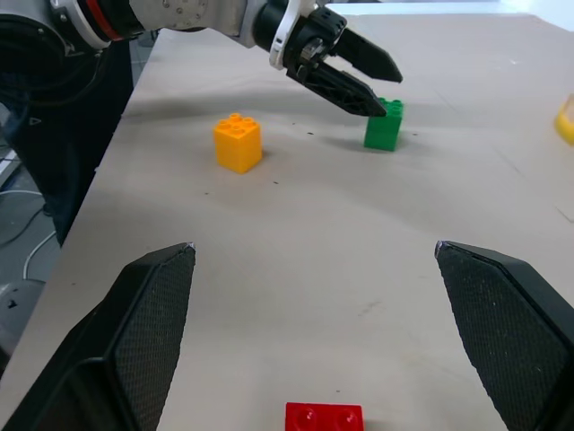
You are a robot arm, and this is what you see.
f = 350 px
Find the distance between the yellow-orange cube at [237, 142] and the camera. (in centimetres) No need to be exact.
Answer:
29 centimetres.
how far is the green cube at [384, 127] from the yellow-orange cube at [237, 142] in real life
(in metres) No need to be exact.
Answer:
0.14 metres.
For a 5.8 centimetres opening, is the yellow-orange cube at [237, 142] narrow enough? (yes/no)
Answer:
Yes.
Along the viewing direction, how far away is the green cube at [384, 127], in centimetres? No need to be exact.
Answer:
33 centimetres.
